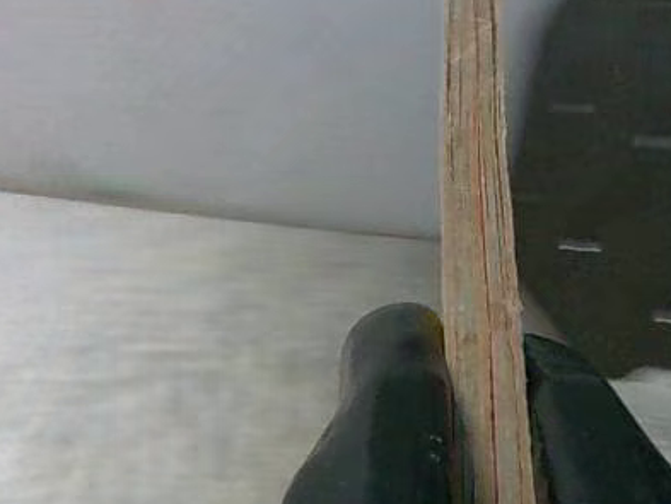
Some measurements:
| foreground pick, the spot at pixel 658,416 vs the thin book seen at 480,202 | the thin book seen at 480,202 |
| deeper of the spot at pixel 487,217 and the spot at pixel 565,392 | the spot at pixel 487,217 |
| camera-to-spot at pixel 507,501 distance | 2.6 inches |
| true distance the spot at pixel 661,467 to the thin book seen at 480,202 | 1.8 inches |
| the spot at pixel 658,416 to the spot at pixel 562,417 dist | 24.8 inches |
